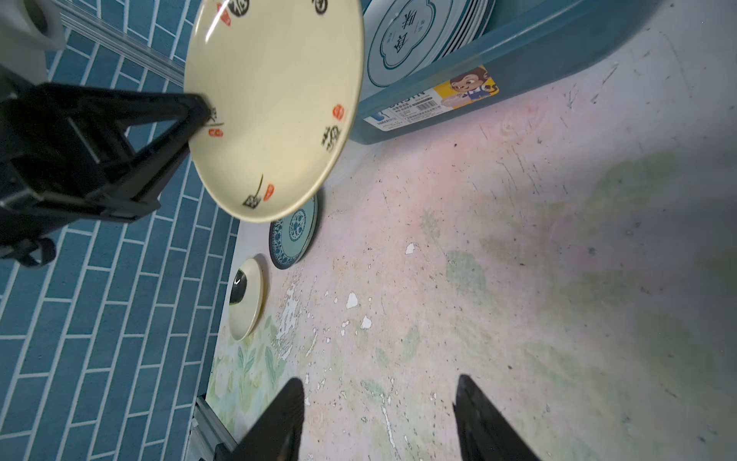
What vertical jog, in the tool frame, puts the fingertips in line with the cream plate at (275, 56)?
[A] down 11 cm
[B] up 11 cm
B
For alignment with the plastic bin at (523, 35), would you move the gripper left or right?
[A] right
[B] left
A
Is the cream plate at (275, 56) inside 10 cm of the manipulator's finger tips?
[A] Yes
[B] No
B
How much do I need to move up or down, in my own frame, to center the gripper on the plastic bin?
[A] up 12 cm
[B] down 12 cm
A
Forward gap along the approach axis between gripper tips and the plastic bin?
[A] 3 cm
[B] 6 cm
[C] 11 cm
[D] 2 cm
C
